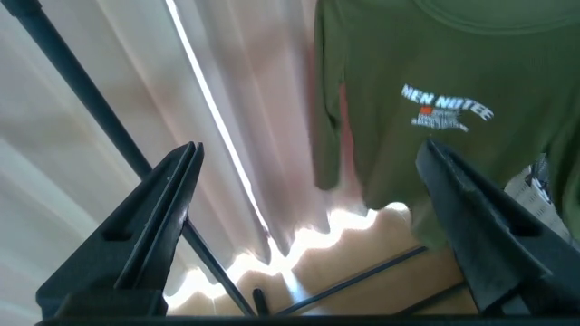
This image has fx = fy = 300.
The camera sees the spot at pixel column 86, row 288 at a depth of 0.09m.
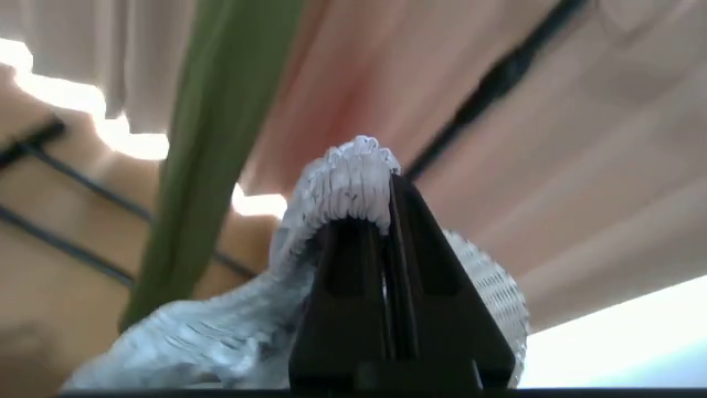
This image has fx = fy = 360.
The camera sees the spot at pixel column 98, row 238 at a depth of 0.76m.
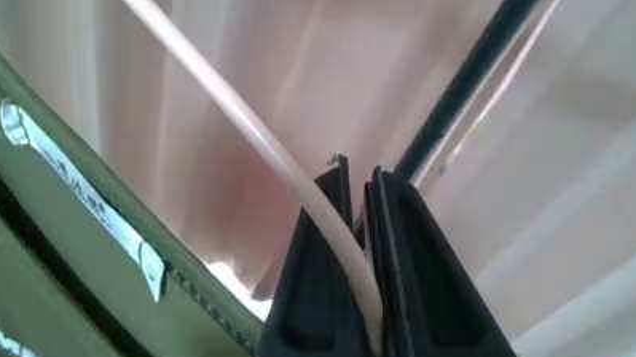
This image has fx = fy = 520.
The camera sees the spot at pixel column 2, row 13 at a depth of 0.75m.
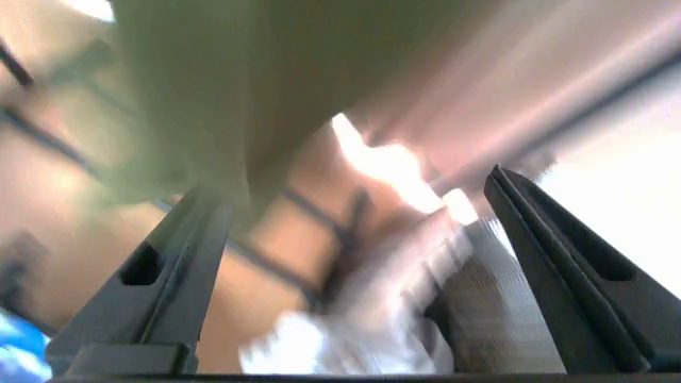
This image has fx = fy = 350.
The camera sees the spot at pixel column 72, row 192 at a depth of 0.61m.
